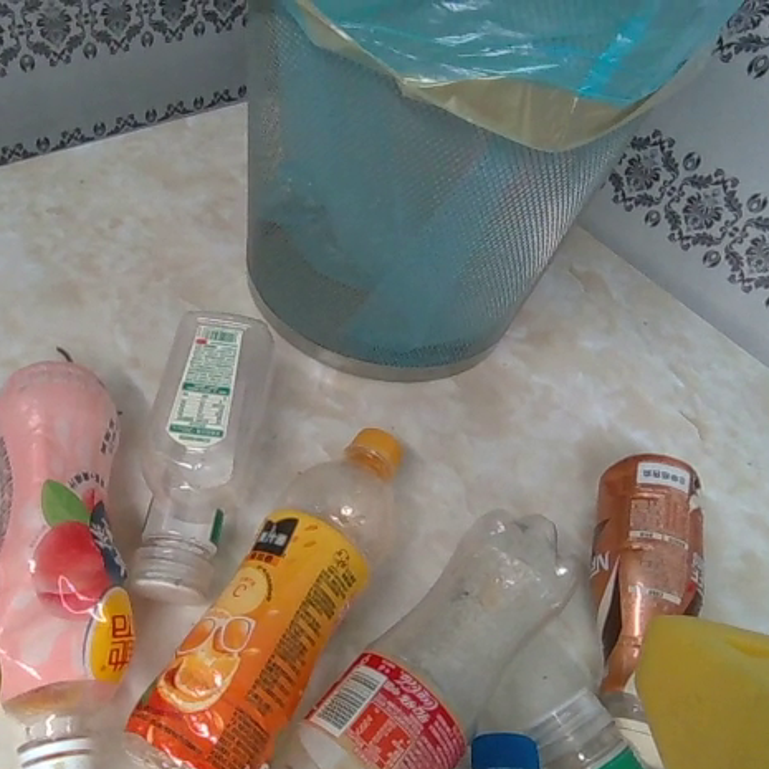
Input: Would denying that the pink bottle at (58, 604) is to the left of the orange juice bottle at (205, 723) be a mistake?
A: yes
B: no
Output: A: yes
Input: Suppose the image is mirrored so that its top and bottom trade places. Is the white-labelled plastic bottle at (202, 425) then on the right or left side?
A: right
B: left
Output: B: left
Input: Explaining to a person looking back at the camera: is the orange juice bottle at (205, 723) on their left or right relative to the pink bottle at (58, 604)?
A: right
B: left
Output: B: left
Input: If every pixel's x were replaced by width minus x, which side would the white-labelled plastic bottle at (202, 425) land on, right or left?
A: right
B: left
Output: A: right
